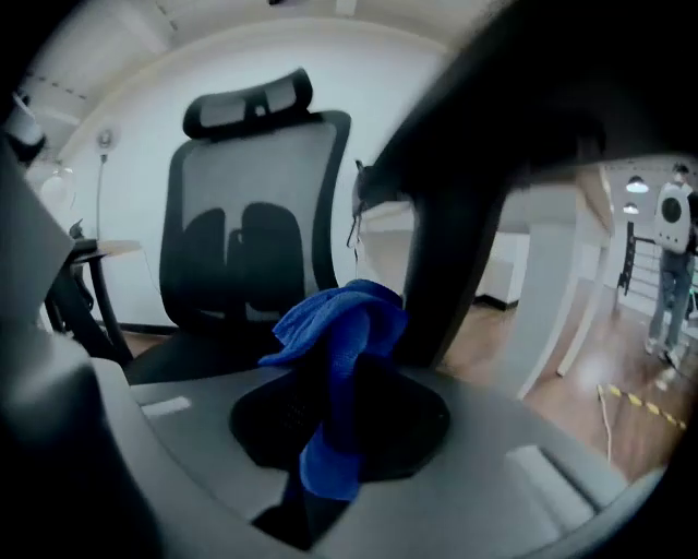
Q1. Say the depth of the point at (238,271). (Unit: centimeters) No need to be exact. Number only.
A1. 28

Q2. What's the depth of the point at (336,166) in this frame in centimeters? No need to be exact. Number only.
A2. 29

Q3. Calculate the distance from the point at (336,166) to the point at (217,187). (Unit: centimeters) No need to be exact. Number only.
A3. 25

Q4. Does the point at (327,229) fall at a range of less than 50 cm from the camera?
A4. yes

